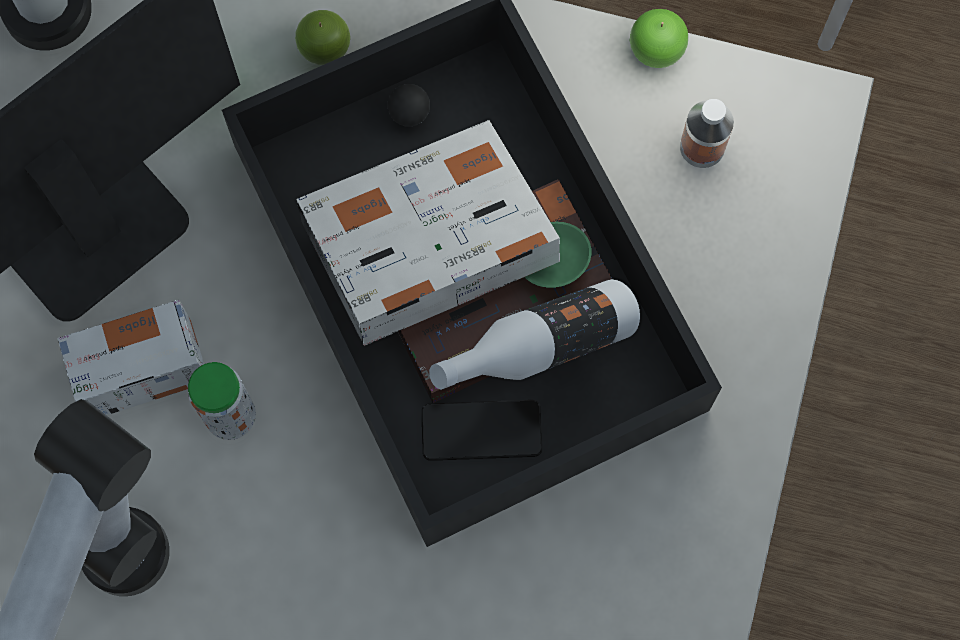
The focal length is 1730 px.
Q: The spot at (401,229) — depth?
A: ~2.15 m
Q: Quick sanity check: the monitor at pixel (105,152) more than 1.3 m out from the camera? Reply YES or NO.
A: YES
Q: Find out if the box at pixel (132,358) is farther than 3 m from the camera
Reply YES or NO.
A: NO
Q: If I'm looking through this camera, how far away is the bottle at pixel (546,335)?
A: ~2.03 m
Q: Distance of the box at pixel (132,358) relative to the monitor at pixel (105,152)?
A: ~0.26 m
